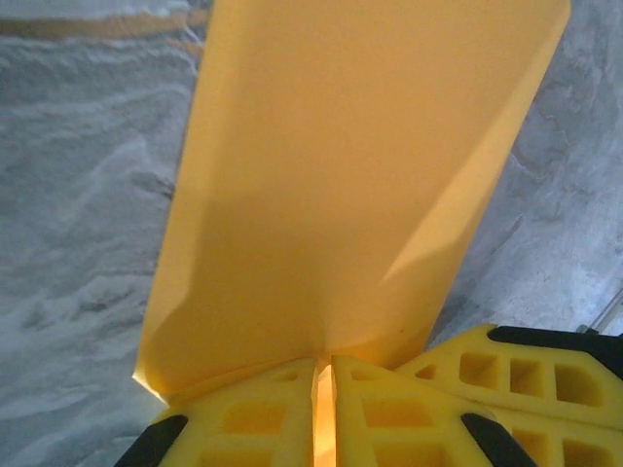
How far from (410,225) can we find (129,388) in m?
0.071

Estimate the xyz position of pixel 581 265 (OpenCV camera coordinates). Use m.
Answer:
(0.188, 0.022, 0.268)

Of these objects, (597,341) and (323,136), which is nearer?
(323,136)

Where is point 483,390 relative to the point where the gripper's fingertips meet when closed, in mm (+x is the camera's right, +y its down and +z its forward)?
(43, 7, 8)

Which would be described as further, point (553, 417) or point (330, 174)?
point (553, 417)

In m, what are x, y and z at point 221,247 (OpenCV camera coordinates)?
(-0.016, 0.002, 0.063)

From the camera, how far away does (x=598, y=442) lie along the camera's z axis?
0.087 meters

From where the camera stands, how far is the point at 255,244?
2.64 inches

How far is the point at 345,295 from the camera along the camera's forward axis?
3.57 inches

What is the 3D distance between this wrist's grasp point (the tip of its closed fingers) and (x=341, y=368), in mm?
14

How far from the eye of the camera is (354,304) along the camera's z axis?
95mm

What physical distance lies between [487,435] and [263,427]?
0.039 m

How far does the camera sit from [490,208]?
129 mm

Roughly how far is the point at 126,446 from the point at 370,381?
1.77 inches

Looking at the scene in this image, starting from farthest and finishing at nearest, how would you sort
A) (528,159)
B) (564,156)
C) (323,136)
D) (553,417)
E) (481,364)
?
(564,156) > (528,159) > (481,364) > (553,417) > (323,136)

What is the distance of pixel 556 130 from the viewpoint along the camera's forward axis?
0.473 feet

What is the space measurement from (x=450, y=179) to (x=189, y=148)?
73mm

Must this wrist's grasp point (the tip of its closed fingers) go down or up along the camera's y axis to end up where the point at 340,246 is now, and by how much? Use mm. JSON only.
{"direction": "up", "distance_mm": 32}

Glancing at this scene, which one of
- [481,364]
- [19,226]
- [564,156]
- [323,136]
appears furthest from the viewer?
[564,156]

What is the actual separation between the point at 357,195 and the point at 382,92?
2.1 cm

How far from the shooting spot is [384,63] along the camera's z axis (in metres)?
0.071

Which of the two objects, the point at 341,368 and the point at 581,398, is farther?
the point at 581,398

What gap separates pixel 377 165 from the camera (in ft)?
0.265

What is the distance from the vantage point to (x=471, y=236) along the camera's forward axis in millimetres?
126

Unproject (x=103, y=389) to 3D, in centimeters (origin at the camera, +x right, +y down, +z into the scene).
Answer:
(-3.3, 2.4, 5.8)

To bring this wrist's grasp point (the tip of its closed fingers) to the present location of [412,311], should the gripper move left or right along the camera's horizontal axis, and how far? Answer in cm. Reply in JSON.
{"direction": "right", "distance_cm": 2.8}
